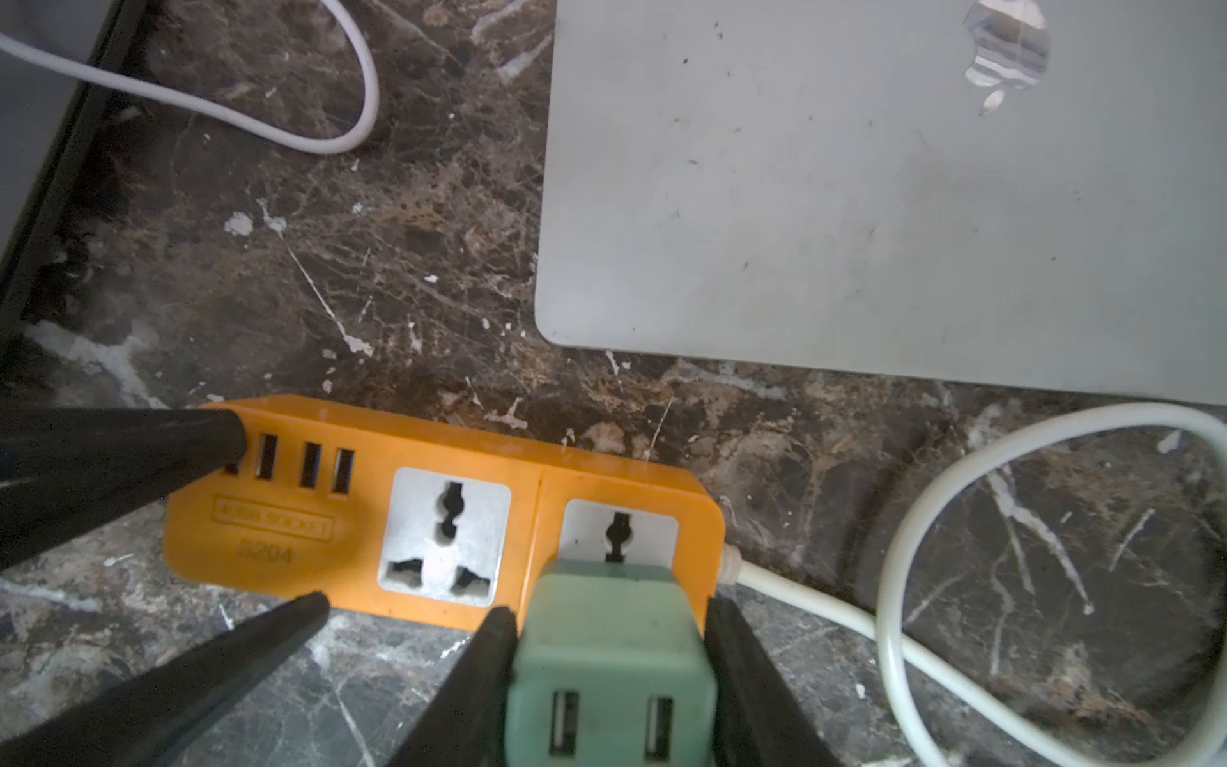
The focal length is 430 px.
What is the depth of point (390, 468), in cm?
12.3
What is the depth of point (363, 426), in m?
0.126
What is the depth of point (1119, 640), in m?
0.164
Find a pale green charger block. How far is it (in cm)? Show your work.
Location: (610, 656)
Edges: (512, 663), (710, 663)
Size in pixels = 710 − 512 = 198 px
Physical size ≈ 3.7 cm
Distance from the camera = focal length × physical size / size in pixels = 430 × 3.7 / 198 = 8.0 cm
